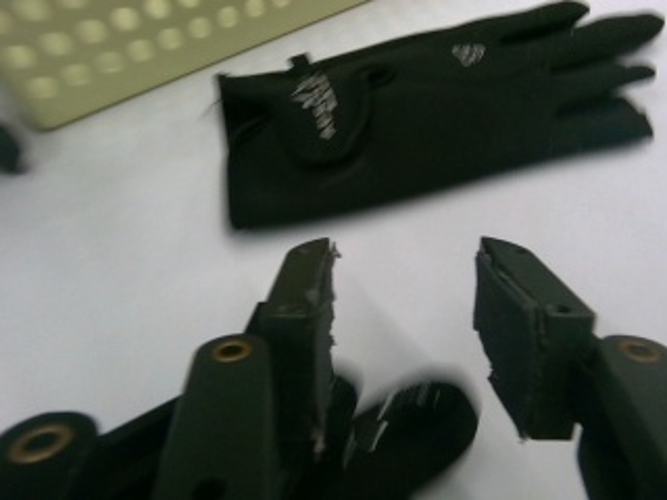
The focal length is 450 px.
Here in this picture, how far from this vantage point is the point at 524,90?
18.6 centimetres

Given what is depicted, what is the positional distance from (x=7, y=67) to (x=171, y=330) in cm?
13.5

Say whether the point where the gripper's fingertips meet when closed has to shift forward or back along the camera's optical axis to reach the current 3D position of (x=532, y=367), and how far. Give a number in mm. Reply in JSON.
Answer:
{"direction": "back", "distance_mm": 38}

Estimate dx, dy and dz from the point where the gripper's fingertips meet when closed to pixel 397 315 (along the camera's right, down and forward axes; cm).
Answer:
(0.5, 1.4, 4.3)

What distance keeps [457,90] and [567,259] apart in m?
0.083

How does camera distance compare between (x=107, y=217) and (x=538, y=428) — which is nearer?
(x=538, y=428)

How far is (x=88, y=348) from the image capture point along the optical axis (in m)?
0.161

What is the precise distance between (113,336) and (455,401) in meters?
0.118

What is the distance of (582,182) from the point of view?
0.177 m

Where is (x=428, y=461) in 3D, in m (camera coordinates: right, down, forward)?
(0.027, 0.060, 0.125)

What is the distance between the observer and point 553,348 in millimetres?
71

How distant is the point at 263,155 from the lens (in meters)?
0.184

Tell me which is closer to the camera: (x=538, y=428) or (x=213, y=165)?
(x=538, y=428)

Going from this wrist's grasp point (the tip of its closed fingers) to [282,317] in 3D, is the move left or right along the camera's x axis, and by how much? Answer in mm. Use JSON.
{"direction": "left", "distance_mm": 25}

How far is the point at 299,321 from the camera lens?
0.243ft

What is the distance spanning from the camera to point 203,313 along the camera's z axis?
0.536 feet

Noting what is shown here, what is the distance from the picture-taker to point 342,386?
0.468 feet

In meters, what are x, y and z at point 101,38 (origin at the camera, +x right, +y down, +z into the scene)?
(-0.101, -0.092, 0.204)

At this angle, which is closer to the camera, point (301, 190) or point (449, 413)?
point (449, 413)

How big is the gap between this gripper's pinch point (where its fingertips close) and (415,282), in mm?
50

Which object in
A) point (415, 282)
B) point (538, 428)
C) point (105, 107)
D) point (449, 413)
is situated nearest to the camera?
point (538, 428)

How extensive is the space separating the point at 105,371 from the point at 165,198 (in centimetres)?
7.2

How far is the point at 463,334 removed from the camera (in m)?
0.148

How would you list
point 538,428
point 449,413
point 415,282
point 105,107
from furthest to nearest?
point 105,107, point 415,282, point 449,413, point 538,428

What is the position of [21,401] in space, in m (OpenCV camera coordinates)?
(-0.101, 0.049, 0.153)

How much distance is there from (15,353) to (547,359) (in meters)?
0.171

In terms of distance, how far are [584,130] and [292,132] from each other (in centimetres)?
12.1
